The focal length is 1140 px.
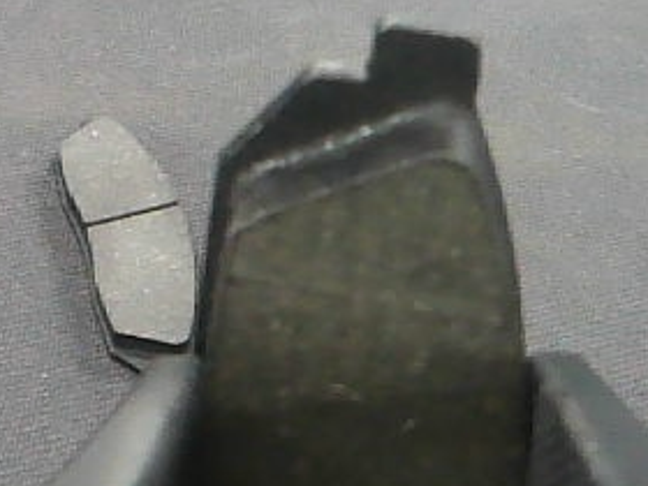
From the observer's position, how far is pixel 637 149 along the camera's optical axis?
456 mm

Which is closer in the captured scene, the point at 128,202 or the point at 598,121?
the point at 128,202

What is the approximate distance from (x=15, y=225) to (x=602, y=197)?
0.217 metres

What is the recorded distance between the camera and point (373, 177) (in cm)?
11.7

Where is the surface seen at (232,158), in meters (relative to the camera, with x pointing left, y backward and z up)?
(0.010, -0.127, 0.009)

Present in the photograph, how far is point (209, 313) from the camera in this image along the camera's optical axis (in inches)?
4.65

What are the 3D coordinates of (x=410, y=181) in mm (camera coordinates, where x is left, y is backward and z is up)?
(-9, -117, 6)

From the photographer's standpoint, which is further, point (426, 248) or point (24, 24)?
point (24, 24)

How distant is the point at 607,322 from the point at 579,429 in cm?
30.3

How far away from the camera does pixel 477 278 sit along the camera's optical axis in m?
0.117

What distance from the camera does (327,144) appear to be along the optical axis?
12.4 cm

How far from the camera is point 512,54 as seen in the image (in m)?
0.485

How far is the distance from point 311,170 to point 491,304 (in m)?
0.024

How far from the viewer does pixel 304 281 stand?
0.117 metres

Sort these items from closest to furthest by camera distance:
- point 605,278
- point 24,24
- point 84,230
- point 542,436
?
point 542,436 < point 84,230 < point 605,278 < point 24,24

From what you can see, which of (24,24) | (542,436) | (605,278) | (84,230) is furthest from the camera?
(24,24)

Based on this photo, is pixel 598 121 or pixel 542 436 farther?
pixel 598 121

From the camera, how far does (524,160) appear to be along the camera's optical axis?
44.4 centimetres

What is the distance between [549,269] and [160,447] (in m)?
0.322

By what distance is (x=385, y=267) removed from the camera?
0.383ft

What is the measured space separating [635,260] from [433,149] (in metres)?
0.318

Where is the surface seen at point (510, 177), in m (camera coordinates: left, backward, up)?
(-0.072, -0.437, 0.025)

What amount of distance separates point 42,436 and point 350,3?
0.777 feet
